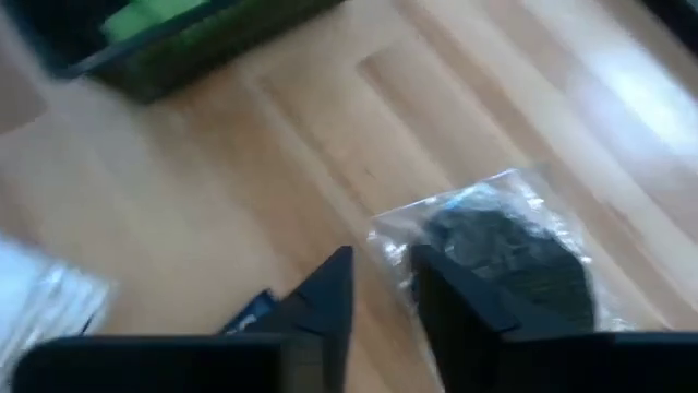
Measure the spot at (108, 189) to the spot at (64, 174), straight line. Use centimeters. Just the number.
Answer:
2.1
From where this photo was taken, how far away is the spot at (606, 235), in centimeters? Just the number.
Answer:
18.9
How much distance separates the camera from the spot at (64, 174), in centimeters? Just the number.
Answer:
15.9
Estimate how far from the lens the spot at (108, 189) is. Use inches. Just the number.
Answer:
6.3
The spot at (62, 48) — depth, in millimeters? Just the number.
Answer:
125
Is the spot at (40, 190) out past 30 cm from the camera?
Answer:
no
